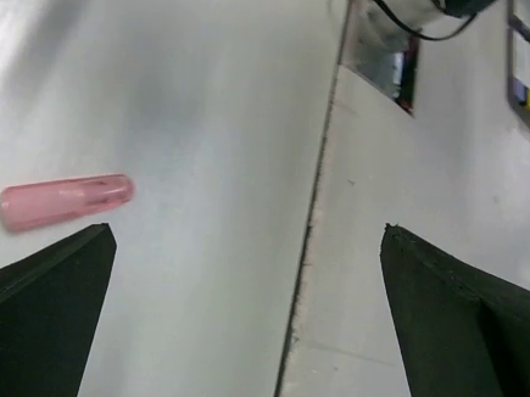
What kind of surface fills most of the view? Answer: A pale, whitish flat surface with a dark seam
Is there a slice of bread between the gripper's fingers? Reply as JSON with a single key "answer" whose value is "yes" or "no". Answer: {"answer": "no"}
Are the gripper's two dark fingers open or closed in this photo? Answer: Open
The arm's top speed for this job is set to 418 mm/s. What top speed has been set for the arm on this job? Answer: The arm's top speed is set to 418 mm/s.
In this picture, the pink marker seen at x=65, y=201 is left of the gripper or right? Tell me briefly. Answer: Left!
